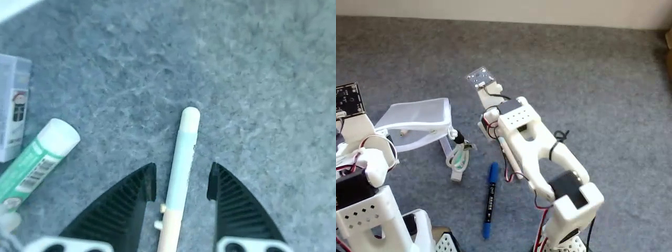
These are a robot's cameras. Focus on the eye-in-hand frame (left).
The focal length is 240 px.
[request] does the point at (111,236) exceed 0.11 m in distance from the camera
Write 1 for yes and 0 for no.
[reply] 0
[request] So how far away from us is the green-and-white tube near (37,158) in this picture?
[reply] 0.137 m
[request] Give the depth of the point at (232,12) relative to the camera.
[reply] 0.150 m
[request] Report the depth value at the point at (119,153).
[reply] 0.155 m
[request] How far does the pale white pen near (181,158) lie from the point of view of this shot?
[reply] 0.150 m
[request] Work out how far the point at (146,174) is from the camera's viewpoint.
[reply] 0.118 m
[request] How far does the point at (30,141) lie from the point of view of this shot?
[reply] 0.153 m
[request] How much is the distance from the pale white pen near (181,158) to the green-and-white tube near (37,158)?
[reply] 0.085 m
